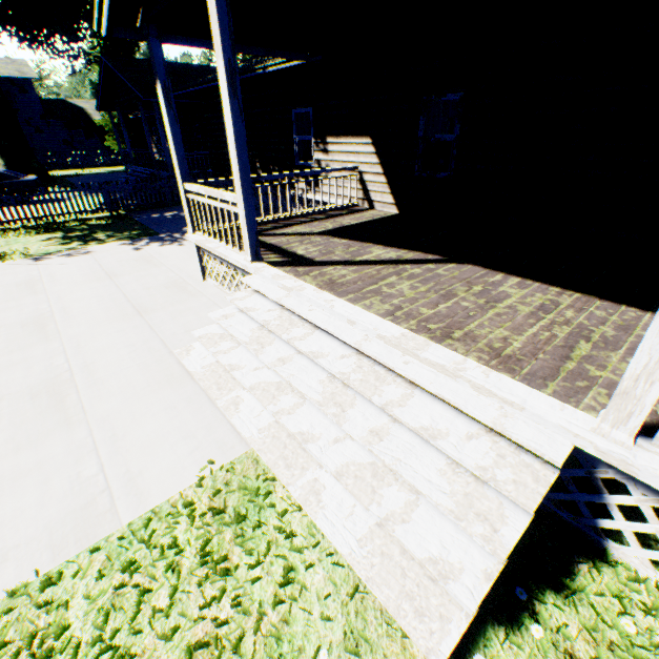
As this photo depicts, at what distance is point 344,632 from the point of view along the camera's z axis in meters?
2.24

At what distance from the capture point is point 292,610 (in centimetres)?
238

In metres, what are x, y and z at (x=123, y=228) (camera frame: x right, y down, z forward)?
(-7.48, -3.67, 12.23)

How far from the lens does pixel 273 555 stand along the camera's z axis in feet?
8.83

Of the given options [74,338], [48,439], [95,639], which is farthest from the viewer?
[74,338]

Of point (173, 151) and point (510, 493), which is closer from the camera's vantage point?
point (510, 493)

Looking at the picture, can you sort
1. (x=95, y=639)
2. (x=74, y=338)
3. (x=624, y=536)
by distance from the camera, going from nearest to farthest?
1. (x=95, y=639)
2. (x=624, y=536)
3. (x=74, y=338)

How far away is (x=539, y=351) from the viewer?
3348 mm

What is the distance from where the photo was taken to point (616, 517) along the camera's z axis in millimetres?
2536

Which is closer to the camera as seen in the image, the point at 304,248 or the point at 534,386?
the point at 534,386

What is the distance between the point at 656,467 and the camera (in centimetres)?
210

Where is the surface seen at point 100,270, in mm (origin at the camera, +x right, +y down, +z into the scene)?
(-5744, -1481, 8446)

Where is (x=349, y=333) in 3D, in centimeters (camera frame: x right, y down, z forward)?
(22, 4, 373)

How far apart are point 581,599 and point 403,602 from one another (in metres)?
1.32

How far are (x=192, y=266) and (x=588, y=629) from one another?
898 centimetres

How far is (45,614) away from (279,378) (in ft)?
8.47

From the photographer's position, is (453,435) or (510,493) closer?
(510,493)

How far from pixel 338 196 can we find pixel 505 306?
7.62m

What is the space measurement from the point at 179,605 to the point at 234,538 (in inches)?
21.0

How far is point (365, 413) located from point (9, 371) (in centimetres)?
522

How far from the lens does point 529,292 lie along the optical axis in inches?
179

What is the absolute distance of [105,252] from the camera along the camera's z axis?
9727 millimetres

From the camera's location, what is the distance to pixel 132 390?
14.6ft
